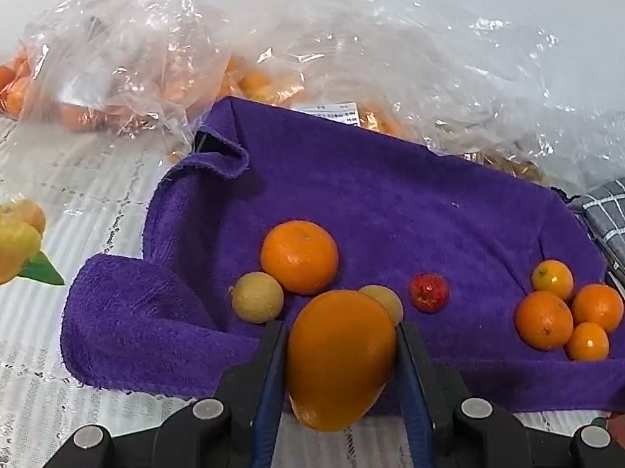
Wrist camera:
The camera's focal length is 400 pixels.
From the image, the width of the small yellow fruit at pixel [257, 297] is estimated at 2.4 cm.
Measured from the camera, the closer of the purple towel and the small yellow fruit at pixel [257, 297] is the purple towel.
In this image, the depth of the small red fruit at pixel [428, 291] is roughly 22.2 cm.
